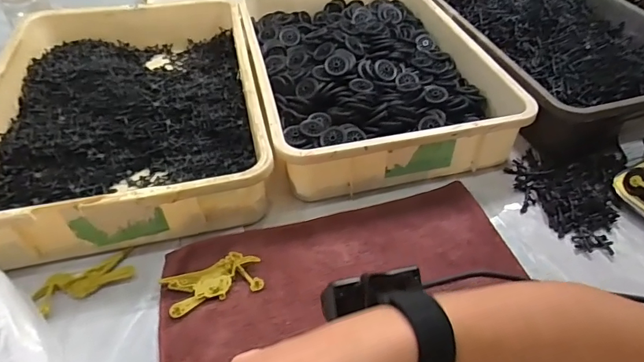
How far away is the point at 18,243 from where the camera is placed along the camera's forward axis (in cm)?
51.0

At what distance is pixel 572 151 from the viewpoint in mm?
618

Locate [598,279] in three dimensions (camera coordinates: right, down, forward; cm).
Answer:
(33.5, 11.9, 51.5)

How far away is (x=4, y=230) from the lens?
0.49 m

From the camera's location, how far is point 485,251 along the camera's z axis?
525 mm

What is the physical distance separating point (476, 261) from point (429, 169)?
0.494 feet

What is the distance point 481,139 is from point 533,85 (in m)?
0.12

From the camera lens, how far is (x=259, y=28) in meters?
0.82

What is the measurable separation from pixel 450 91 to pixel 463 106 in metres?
0.03

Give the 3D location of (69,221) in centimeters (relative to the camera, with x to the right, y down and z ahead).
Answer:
(-27.0, 4.3, 51.2)

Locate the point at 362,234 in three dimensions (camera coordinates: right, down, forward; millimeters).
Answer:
(53, 69, 575)

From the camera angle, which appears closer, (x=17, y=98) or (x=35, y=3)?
(x=17, y=98)

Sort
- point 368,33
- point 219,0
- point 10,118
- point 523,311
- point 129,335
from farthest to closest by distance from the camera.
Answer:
point 219,0 → point 368,33 → point 10,118 → point 129,335 → point 523,311

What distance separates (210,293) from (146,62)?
0.54 m

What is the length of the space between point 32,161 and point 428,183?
525 millimetres

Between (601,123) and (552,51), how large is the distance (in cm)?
23.1

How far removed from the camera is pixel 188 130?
668 mm

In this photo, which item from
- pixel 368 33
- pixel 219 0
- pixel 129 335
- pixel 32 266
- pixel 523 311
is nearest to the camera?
pixel 523 311

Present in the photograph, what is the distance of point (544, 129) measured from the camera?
0.62 metres

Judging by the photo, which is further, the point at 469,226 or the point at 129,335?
the point at 469,226

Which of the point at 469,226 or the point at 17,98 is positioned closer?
the point at 469,226

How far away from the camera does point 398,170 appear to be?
1.966 ft

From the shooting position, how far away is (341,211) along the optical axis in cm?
60.7
